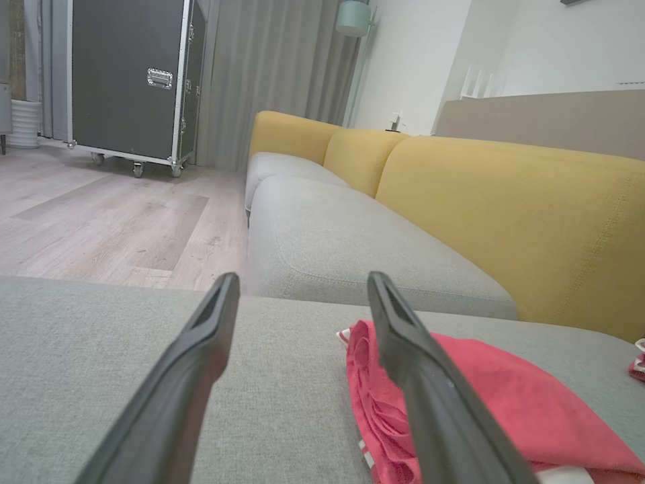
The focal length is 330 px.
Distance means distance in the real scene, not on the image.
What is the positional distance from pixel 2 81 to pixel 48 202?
1196mm

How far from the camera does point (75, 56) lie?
1.944 metres

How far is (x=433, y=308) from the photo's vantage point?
65.5 cm

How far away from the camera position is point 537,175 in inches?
32.50

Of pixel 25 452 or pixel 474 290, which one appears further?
pixel 474 290

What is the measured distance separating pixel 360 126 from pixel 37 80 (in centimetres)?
299.1

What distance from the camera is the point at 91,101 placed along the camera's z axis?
206.9 centimetres

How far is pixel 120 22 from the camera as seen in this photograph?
1.971m

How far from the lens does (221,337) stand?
8.0 centimetres

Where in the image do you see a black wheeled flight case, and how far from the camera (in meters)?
(130, 78), 2.078 meters

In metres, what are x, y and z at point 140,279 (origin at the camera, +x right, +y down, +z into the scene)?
(-0.602, 0.125, 1.037)

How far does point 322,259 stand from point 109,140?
2.237m

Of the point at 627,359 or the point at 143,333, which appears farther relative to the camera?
the point at 627,359

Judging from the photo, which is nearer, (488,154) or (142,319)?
(142,319)

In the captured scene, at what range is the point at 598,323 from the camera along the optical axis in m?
0.716

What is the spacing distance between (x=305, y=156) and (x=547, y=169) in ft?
6.905

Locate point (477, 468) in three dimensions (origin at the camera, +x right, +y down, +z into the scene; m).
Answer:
(0.026, 0.037, 0.053)

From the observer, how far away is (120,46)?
2.010 meters
